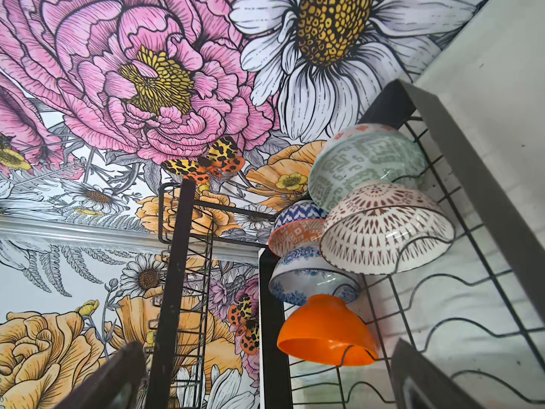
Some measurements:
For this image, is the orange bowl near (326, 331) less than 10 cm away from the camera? no
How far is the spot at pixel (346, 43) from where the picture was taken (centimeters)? 29.5
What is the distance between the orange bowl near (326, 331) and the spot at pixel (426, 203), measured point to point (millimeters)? 151
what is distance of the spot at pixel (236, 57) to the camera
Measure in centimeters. 30.5
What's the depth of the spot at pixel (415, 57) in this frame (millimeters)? 312
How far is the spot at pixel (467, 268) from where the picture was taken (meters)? 0.209
